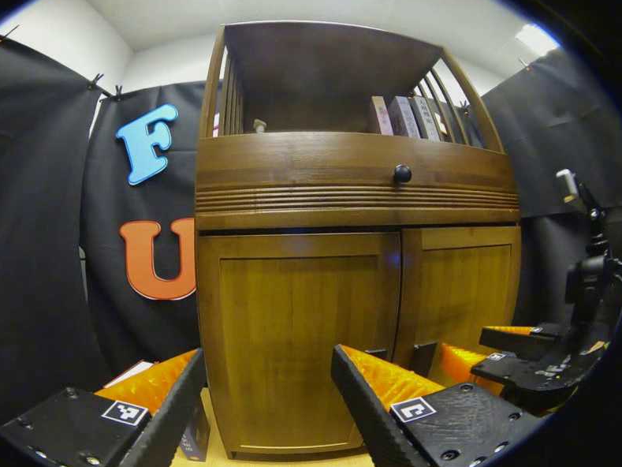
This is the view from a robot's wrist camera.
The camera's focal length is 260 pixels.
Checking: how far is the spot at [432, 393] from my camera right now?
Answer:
7.2 cm.
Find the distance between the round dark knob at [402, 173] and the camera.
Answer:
32.7 cm.
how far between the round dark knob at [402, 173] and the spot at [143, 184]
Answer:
77.3 cm.
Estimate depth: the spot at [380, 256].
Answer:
32.5 cm.
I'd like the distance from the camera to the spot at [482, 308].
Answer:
32.5 cm.
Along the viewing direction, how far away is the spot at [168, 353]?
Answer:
67.1 cm.
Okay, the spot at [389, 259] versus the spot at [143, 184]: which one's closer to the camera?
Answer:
The spot at [389, 259].
